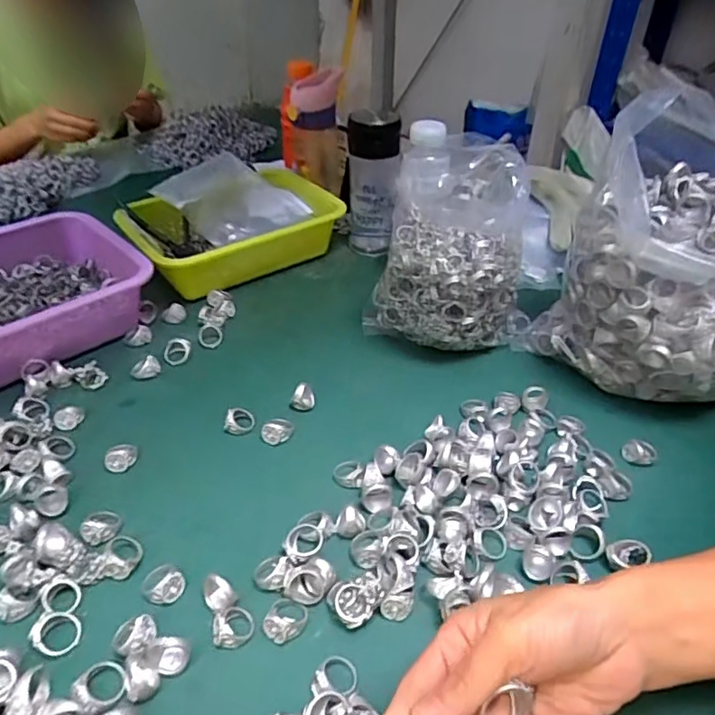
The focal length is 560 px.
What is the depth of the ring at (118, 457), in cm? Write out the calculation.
Edges: (103, 459), (137, 459)
True span: about 3.0 cm
Span in the image = 137 - 103 = 34 px
Distance = focal length * true span / span in the image = 560 * 3.0 / 34 = 49.4 cm
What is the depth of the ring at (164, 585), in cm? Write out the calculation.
Edges: (142, 585), (186, 585)
True span: about 3.2 cm
Span in the image = 186 - 142 = 44 px
Distance = focal length * true span / span in the image = 560 * 3.2 / 44 = 40.7 cm
